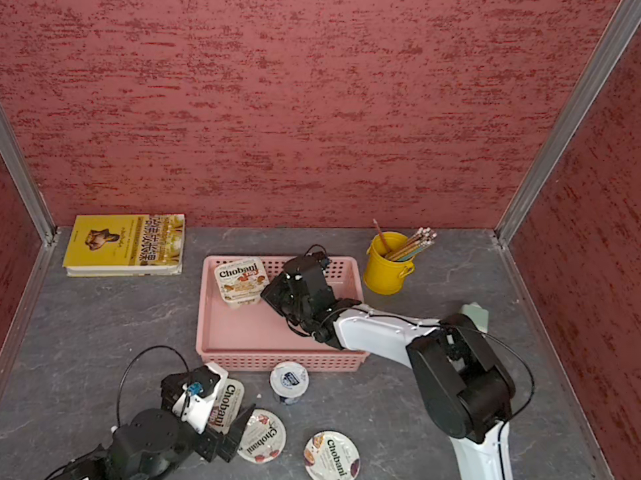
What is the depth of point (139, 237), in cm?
117.1
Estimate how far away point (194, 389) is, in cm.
60.6
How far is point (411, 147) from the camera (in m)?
1.078
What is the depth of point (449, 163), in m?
1.111
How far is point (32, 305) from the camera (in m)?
1.124
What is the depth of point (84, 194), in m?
1.194
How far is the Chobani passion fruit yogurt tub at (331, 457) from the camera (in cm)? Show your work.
Edges: (311, 477), (351, 437)
Real span ≈ 9.8 cm
Span in pixels = √((351 - 311)² + (477 - 437)²) = 57 px
Focal length ≈ 480 px
Depth = focal length · real span / span in pixels = 480 · 9.8 / 57 = 82.5 cm
